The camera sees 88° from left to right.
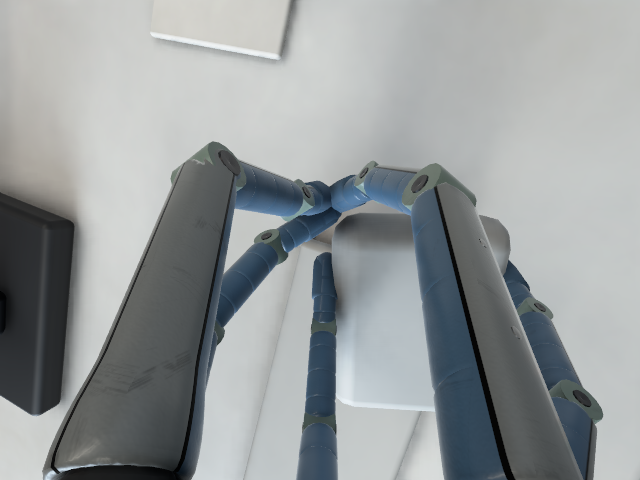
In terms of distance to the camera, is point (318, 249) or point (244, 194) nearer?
point (244, 194)

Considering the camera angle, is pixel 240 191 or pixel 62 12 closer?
pixel 240 191

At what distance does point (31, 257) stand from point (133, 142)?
0.676ft

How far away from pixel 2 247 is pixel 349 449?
0.511m

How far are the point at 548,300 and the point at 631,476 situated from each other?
0.550 ft

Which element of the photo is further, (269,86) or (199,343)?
(269,86)

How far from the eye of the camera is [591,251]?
0.894 ft

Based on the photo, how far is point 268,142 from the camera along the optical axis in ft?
1.142

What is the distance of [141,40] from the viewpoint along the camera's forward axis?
379 mm

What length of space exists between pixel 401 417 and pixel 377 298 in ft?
0.694

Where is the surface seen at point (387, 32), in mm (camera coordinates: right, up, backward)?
(60, 185, -297)

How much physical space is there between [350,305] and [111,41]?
0.431 metres

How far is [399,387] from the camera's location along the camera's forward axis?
196 mm

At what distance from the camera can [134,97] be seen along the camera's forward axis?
0.393m

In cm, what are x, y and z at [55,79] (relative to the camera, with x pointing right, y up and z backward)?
(-33.9, 20.6, -42.8)

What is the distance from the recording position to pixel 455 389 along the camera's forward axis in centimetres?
4.5

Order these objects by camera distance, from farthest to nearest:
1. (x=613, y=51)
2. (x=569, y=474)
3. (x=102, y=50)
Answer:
1. (x=102, y=50)
2. (x=613, y=51)
3. (x=569, y=474)

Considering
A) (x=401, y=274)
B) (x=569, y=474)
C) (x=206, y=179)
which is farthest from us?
(x=401, y=274)

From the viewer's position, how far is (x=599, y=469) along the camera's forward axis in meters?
0.294

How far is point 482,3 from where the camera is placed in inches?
10.69

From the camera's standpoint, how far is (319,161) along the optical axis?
0.334m

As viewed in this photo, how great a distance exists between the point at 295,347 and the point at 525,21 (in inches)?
13.85

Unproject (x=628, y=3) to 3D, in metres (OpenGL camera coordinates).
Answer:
(0.225, 0.172, -0.243)
